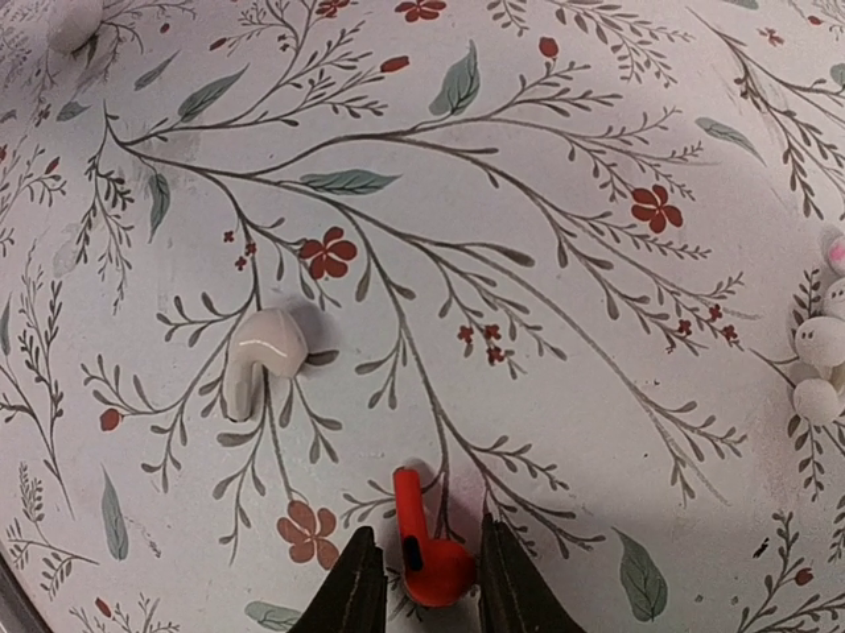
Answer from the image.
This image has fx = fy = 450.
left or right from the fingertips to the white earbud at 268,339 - Left.
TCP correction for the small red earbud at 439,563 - Right by 0.2 cm, down by 0.0 cm.
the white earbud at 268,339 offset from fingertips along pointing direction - 2.7 cm.
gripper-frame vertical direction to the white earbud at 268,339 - Up.
